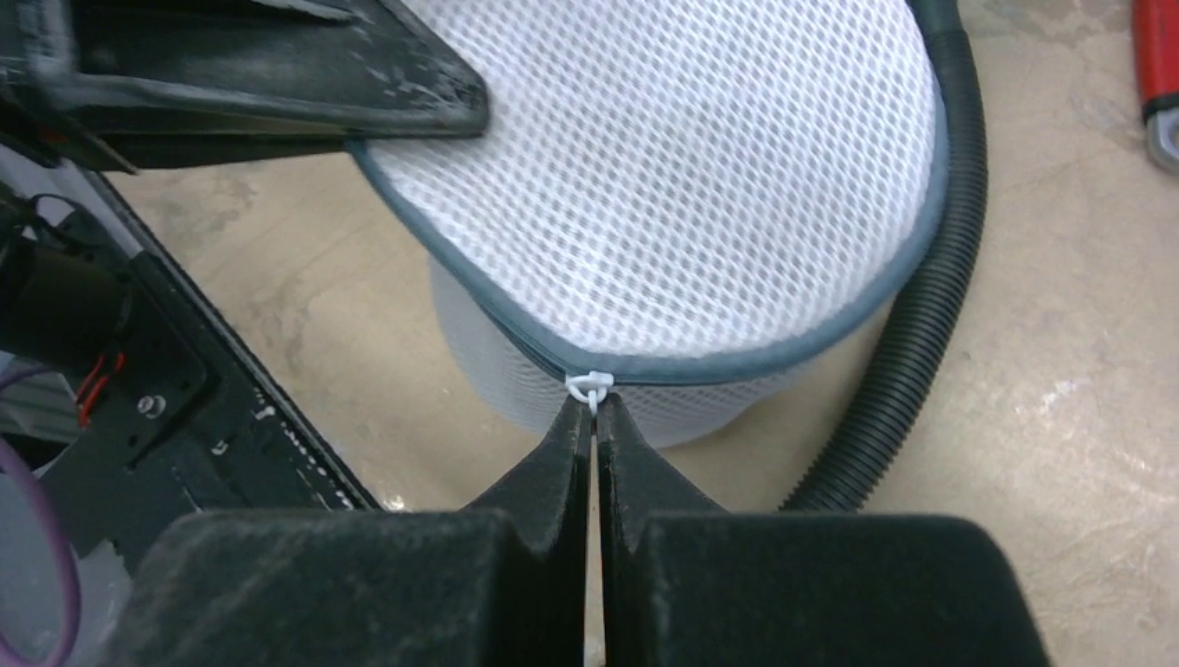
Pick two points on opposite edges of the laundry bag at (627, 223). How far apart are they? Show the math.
Real span: about 13.6 cm
Opposite edges: (403, 223), (936, 223)
Span in the image = 936 - 403 = 533 px
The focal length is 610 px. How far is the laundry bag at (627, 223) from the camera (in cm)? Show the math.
Depth = focal length * real span / span in the image = 610 * 13.6 / 533 = 15.6 cm
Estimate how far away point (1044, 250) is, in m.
0.257
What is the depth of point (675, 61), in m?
0.155
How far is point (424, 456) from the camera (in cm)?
30.0
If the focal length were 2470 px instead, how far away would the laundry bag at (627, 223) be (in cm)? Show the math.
Depth = focal length * real span / span in the image = 2470 * 13.6 / 533 = 63.0 cm
